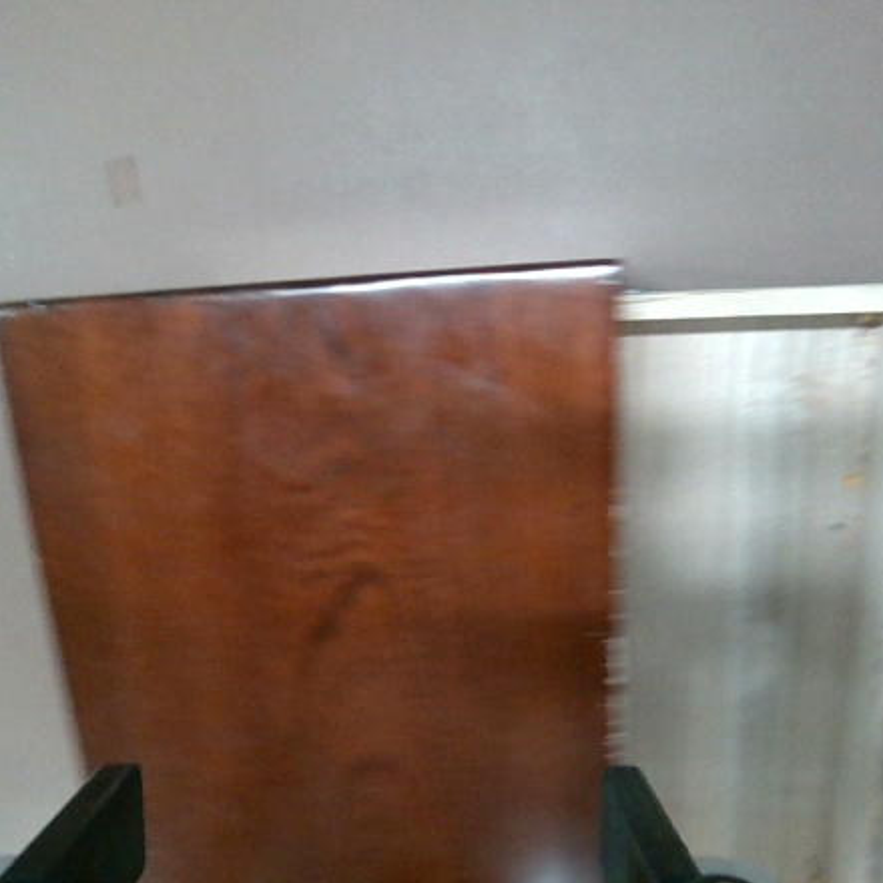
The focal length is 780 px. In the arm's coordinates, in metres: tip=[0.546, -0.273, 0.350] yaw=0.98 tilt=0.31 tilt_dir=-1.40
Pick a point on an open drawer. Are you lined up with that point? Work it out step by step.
Open drawer: at (757, 603)
Going straight down, the gripper lands at: (480, 538)
Offset right in the image ≈ 0.120 m
Offset up in the image ≈ -0.055 m
Image right, in the arm's axes = (cos(yaw), sin(yaw)) = (cos(0.98), sin(0.98)) = (0.557, 0.830)
Image up, in the arm's axes = (-sin(yaw), cos(yaw)) = (-0.830, 0.557)
Move = offset right · image right + offset up · image up = 0.120 · (0.557, 0.830) + (-0.055) · (-0.830, 0.557) = (0.112, 0.069) m
New position = tip + move = (0.546, -0.273) + (0.112, 0.069) = (0.658, -0.204) m
Length of the move = √(0.112² + 0.069²) = 0.132 m
Lined up (within 0.02 m)? 0.132 ≥ 0.02, so no
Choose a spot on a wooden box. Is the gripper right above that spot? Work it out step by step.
Wooden box: at (316, 603)
Going straight down, the gripper lands at: (480, 538)
Offset right in the image ≈ -0.068 m
Offset up in the image ≈ -0.033 m
Image right, in the arm's axes = (cos(yaw), sin(yaw)) = (cos(0.98), sin(0.98)) = (0.557, 0.830)
Image up, in the arm's axes = (-sin(yaw), cos(yaw)) = (-0.830, 0.557)
Move = offset right · image right + offset up · image up = -0.068 · (0.557, 0.830) + (-0.033) · (-0.830, 0.557) = (-0.010, -0.075) m
New position = tip + move = (0.546, -0.273) + (-0.010, -0.075) = (0.536, -0.348) m
Length of the move = √((-0.010)² + (-0.075)²) = 0.076 m
Lined up (within 0.02 m)? 0.076 ≥ 0.02, so no
